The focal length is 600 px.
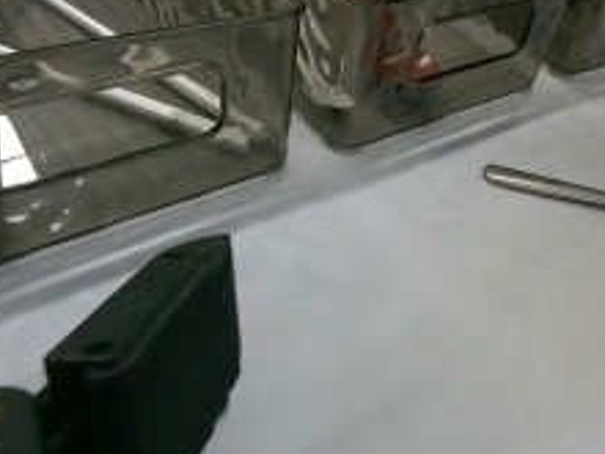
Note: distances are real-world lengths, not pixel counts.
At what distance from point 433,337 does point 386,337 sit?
1.8cm

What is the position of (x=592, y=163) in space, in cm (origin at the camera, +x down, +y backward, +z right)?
(-3.4, -29.8, 15.5)

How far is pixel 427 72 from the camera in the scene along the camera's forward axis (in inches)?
11.87

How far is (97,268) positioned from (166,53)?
3.15 inches

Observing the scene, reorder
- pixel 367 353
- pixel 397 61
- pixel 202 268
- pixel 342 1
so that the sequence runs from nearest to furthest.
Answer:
1. pixel 202 268
2. pixel 367 353
3. pixel 342 1
4. pixel 397 61

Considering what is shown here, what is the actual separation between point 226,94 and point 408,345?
0.113 metres

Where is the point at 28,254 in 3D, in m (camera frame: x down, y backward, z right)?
(0.010, -0.228, -0.094)

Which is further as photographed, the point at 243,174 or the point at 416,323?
the point at 243,174

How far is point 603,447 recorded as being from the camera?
0.187 m

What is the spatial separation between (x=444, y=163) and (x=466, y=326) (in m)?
0.096

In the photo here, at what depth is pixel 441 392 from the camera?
7.84 inches

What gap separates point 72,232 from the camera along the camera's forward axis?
0.758ft

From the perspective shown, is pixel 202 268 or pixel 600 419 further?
pixel 600 419

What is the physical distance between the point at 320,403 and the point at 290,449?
0.018 meters

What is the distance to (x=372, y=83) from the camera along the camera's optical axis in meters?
0.260

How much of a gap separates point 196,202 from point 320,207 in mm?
50

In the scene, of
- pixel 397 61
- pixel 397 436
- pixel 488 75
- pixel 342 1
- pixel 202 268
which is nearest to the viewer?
pixel 202 268

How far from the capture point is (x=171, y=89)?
301mm

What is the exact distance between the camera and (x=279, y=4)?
0.237 meters

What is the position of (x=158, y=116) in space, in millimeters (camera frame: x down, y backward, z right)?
(-49, -281, -62)

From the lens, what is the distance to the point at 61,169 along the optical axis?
0.260 meters

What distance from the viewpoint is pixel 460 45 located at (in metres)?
0.354
